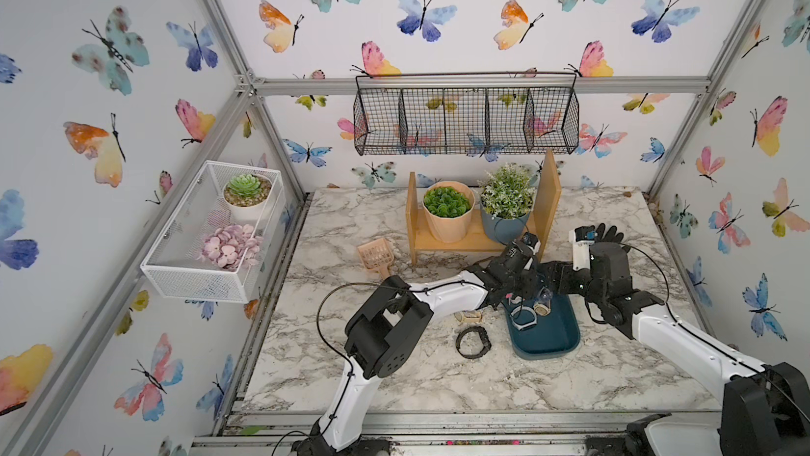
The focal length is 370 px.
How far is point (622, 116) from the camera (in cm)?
104.1
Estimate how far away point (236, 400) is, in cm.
86.0
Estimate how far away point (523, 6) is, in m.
0.84
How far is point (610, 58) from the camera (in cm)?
92.8
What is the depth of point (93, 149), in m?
0.59
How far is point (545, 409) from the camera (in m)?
0.82
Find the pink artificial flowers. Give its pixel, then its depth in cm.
(232, 246), 63.5 cm
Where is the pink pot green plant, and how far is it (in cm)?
(448, 205), 93.2 cm
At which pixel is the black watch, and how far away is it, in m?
(486, 347), 0.871 m
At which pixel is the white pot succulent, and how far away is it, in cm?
(245, 196), 72.6 cm
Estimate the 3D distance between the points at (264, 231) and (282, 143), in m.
0.49
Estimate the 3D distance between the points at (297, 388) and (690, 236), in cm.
113.2
